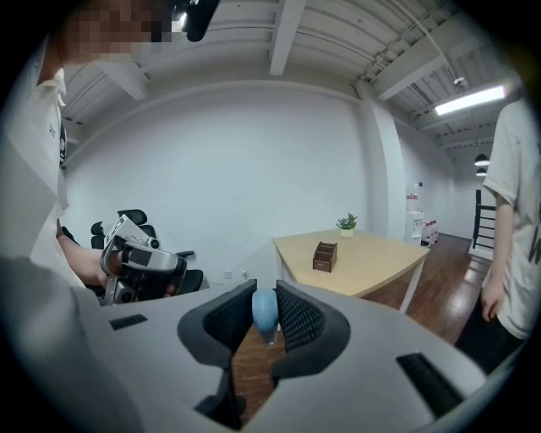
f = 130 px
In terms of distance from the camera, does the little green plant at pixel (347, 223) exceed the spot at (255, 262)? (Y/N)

N

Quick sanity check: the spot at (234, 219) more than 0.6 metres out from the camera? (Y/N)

Y

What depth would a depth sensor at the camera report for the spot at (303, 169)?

roughly 1.26 metres

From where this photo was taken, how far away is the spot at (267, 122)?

roughly 1.15 metres

